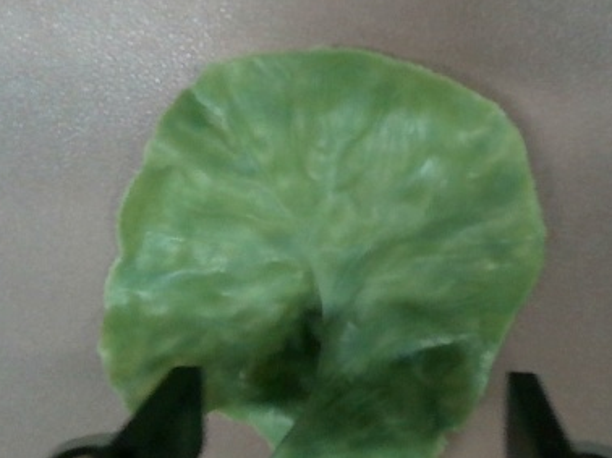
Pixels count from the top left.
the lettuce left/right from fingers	0.6 cm left.
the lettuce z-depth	15.2 cm.
